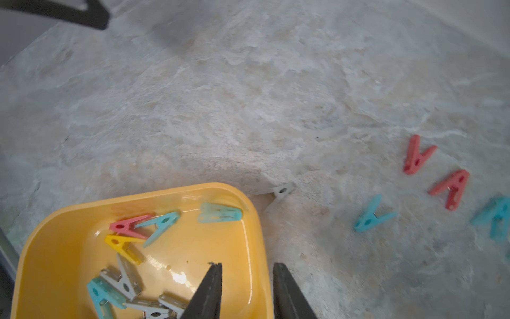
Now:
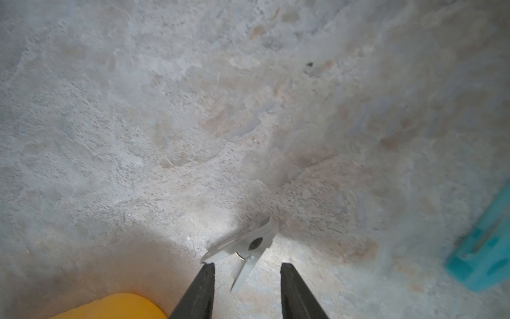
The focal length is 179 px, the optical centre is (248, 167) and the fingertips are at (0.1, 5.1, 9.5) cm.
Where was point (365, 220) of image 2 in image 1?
[327, 198]
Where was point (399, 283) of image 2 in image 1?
[336, 231]
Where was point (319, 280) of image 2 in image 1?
[303, 222]
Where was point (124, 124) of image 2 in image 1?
[238, 127]
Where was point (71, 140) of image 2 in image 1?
[206, 122]
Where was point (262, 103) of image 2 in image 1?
[298, 142]
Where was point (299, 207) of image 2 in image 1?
[302, 185]
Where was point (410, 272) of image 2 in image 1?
[340, 226]
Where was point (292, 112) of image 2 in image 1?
[308, 149]
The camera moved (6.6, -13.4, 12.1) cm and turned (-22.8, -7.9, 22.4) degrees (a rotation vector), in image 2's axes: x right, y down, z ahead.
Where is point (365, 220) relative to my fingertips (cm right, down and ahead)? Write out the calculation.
Same point in image 1: (327, 198)
Lens distortion: small
Corrected for the turn = (327, 198) rotated by (22.8, 7.9, -22.4) degrees = (355, 85)
Parallax in y = 85 − 220 = -135 px
Pixels from centre = 85 − 167 = -82 px
Depth = (focal length × move down − pixels from centre × move ahead) ÷ parallax = (179 × (-13.4) − (-82) × 12.1) ÷ (-135) = (-2398.6 − (-992.2)) ÷ (-135) = -1406.4 ÷ (-135) = 10.4 cm
Right of the camera ≈ 6.9 cm
Down from the camera ≈ 2.9 cm
From the fingertips = (right, down, depth) − fingertips = (6.9, 2.9, 10.4) − (0.1, 5.1, 9.5) = (6.8, -2.2, 0.9) cm
Would the fingertips close on that exact spot? no
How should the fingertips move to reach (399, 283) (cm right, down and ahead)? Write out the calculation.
Same point in image 1: (336, 231)
Lens distortion: small
Corrected for the turn = (336, 231) rotated by (22.8, 7.9, -22.4) degrees = (372, 116)
Parallax in y = 116 − 283 = -167 px
Pixels from centre = 116 − 167 = -51 px
Depth = (focal length × move down − pixels from centre × move ahead) ÷ parallax = (179 × (-13.4) − (-51) × 12.1) ÷ (-167) = (-2398.6 − (-617.1)) ÷ (-167) = -1781.5 ÷ (-167) = 10.7 cm
Right of the camera ≈ 9.1 cm
Down from the camera ≈ 6.5 cm
From the fingertips = (right, down, depth) − fingertips = (9.1, 6.5, 10.7) − (0.1, 5.1, 9.5) = (9.0, 1.4, 1.2) cm
Would the fingertips close on that exact spot? no
